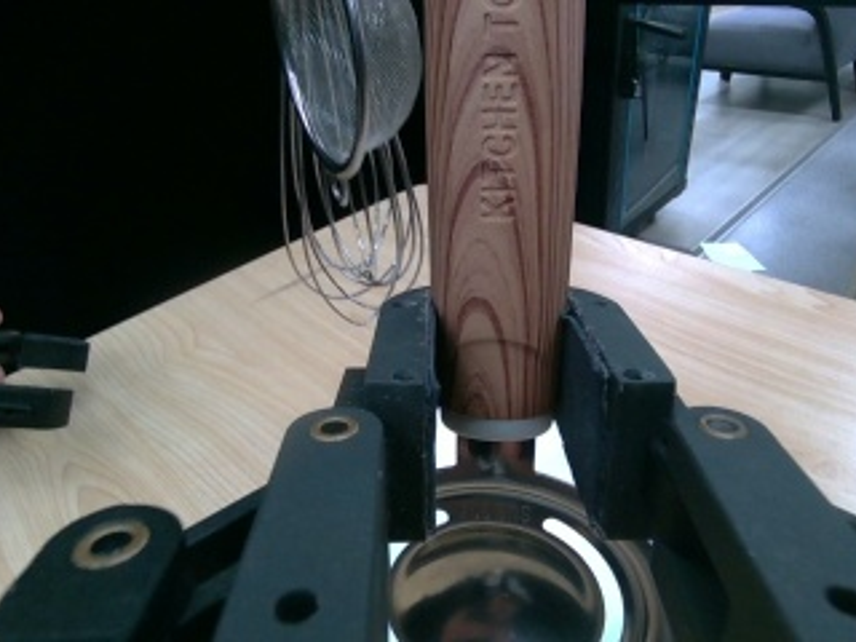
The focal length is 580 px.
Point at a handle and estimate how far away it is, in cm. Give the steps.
Position in the image: (504, 201)
Opposite edges: (429, 220), (571, 220)
Apparent span = 571 - 429 = 142 px
Physical span: about 2.3 cm
Distance = focal length * physical span / apparent span = 580 * 2.3 / 142 = 9.4 cm
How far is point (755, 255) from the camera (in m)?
1.778
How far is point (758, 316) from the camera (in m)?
0.438
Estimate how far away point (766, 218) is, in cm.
196.4
